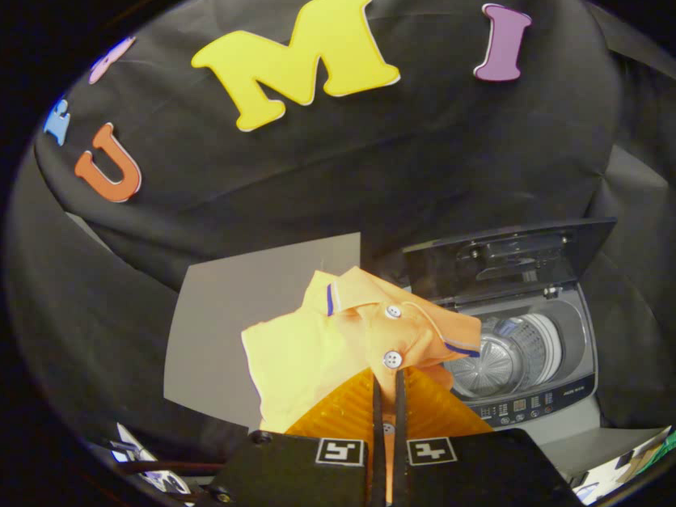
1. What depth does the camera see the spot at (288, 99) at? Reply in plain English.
The camera is separated from the spot at (288, 99) by 27.0cm.
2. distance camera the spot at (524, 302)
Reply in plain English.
The estimated depth of the spot at (524, 302) from the camera is 26.3cm.
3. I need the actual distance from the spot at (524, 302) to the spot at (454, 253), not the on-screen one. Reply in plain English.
The spot at (524, 302) and the spot at (454, 253) sit about 16.6cm from each other.
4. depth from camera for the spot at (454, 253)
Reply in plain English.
In this image, the depth of the spot at (454, 253) is roughly 20.1cm.
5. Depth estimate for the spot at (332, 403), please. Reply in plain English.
Relative to the camera, the spot at (332, 403) sits at a depth of 9.9cm.
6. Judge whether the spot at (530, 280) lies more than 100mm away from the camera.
Yep.
